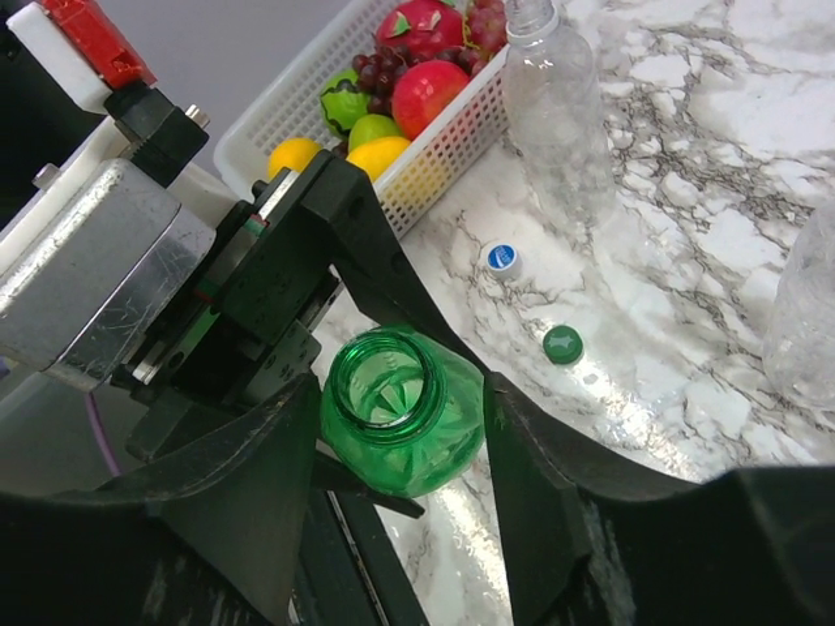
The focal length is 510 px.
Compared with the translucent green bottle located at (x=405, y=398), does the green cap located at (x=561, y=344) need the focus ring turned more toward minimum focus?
No
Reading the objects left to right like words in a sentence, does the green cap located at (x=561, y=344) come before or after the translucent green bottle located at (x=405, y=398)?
After
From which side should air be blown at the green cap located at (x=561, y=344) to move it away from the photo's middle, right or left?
Left
